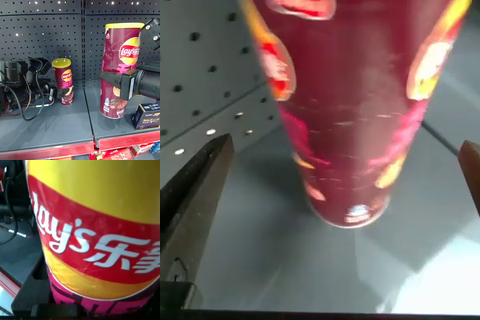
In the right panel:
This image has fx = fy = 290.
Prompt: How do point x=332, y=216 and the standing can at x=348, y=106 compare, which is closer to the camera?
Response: The standing can at x=348, y=106 is nearer the lens.

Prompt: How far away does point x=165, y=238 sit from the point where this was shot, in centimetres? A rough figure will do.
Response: That's 7 cm.

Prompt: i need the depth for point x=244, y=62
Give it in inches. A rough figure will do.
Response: The depth is 8 in.

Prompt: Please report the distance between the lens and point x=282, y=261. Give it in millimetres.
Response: Looks like 213 mm.

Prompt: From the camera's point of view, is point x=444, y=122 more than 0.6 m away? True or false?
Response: false

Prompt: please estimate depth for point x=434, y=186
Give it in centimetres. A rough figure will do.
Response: That's 23 cm.

